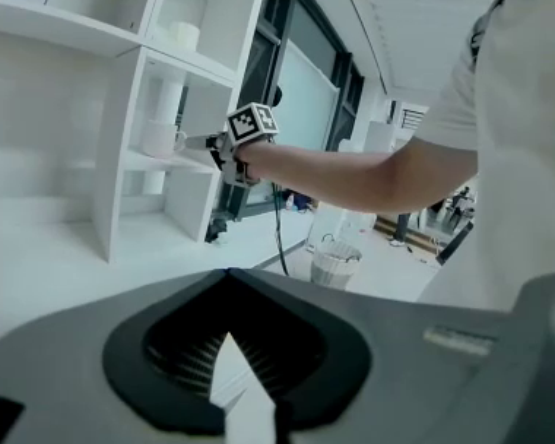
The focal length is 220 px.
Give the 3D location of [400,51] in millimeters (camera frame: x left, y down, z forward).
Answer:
(-1976, -2290, 2553)

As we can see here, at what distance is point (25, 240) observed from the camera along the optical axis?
0.335 m

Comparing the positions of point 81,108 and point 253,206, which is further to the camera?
point 253,206

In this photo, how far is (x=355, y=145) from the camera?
2511mm

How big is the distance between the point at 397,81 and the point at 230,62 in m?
4.521

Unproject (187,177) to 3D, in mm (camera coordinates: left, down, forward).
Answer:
(285, -137, 654)

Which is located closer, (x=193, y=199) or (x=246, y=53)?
(x=246, y=53)

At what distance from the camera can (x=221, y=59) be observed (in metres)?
0.510

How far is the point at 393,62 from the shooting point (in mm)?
2917

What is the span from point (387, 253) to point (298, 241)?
155.1 cm

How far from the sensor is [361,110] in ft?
11.393

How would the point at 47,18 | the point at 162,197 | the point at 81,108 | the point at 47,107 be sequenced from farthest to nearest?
the point at 162,197, the point at 81,108, the point at 47,107, the point at 47,18

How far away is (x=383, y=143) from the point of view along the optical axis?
3.465 metres

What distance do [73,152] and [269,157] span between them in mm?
589

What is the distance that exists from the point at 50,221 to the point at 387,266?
3274 mm

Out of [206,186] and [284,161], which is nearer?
[284,161]

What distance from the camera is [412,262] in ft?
10.769

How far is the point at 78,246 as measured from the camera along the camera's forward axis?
16.82 inches

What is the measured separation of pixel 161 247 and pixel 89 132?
42.1 cm

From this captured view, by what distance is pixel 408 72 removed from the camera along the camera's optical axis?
311.1 cm

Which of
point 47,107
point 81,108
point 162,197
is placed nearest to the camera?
point 47,107

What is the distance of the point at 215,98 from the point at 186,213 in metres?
0.381

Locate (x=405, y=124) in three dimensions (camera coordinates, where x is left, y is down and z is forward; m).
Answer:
(-3.859, -2.576, 5.889)
